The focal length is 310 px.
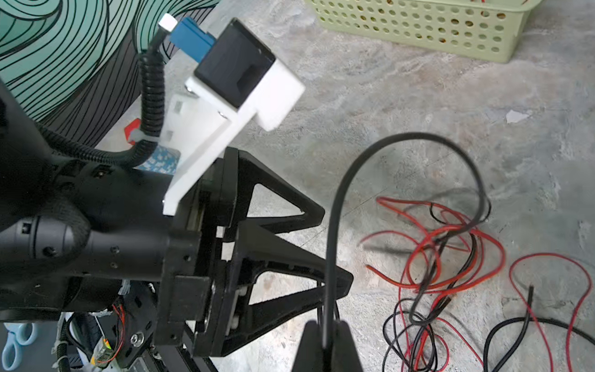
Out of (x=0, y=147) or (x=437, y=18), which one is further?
(x=437, y=18)

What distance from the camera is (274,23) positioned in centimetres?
51.2

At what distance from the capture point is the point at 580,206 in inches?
10.16

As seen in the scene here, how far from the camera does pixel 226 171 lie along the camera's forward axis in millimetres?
196

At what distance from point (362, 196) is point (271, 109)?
0.739 feet

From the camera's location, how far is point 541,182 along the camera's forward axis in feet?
0.907

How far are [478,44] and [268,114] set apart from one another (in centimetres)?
29.9

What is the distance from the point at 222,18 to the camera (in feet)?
1.891

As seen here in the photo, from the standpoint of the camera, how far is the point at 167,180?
18.2 centimetres

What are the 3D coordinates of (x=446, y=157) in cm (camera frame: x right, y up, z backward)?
(16.4, 3.0, -32.2)

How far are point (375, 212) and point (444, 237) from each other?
7.4cm

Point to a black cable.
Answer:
(411, 136)

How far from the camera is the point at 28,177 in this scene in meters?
0.134

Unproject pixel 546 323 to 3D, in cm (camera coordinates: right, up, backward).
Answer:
(20.8, -10.7, -24.6)

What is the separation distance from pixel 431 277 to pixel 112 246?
26.2 cm

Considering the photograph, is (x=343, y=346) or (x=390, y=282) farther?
(x=390, y=282)

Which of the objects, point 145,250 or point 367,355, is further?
point 367,355

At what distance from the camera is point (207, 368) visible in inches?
14.24
